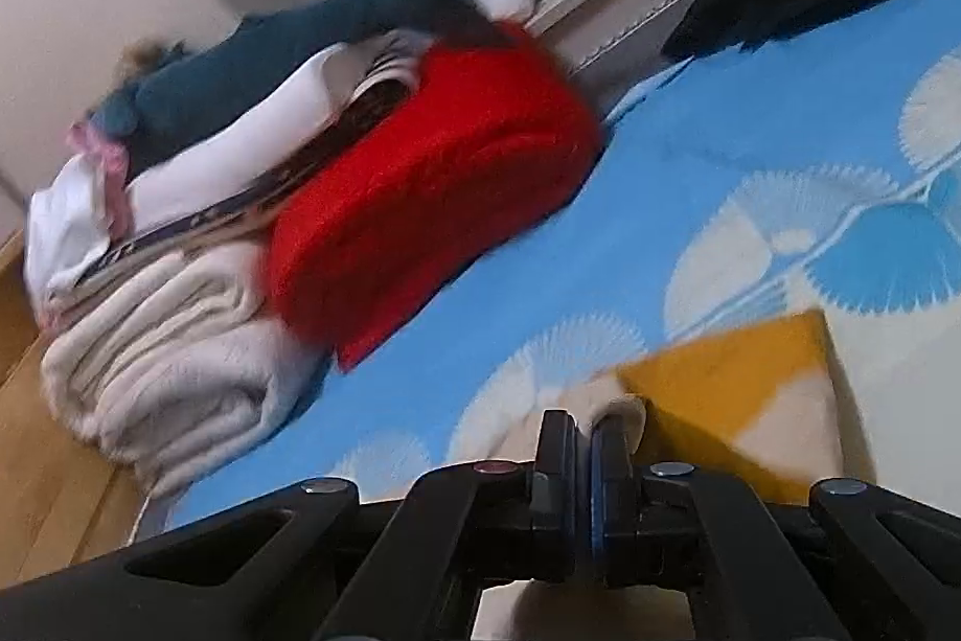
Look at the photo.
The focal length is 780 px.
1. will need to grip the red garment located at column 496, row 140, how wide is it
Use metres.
Looks like 0.248 metres.
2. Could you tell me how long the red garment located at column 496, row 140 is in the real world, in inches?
It's about 22.6 inches long.
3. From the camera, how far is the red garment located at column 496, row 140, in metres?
The camera is 1.090 metres from the red garment located at column 496, row 140.
